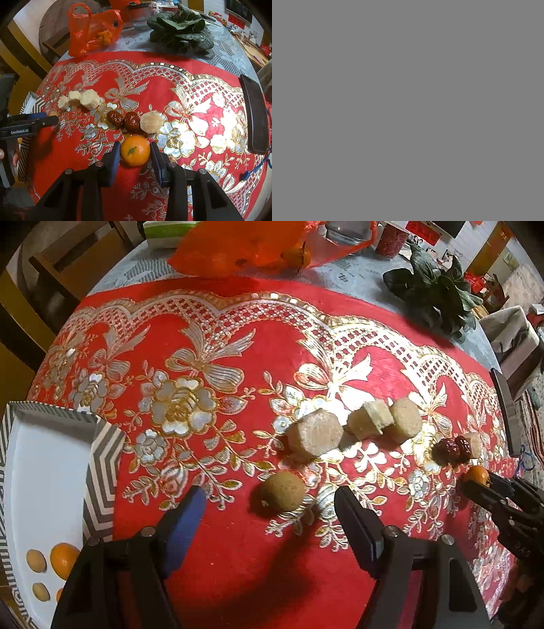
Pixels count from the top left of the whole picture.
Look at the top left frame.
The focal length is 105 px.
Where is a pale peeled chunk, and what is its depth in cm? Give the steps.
Location: (151, 122)
Opposite edges: (140, 126), (162, 118)
Span in the image = sqrt((162 - 140)**2 + (126 - 118)**2) = 23 px
Real span ~ 2.9 cm
Depth = focal length * real span / span in the image = 105 * 2.9 / 23 = 13.2 cm
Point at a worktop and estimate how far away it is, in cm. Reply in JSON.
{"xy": [178, 81], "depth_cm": 15.4}
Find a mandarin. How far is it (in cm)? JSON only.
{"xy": [135, 150], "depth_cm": 10.2}
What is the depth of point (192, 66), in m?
0.16
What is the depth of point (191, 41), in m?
0.15
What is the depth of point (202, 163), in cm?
10.1
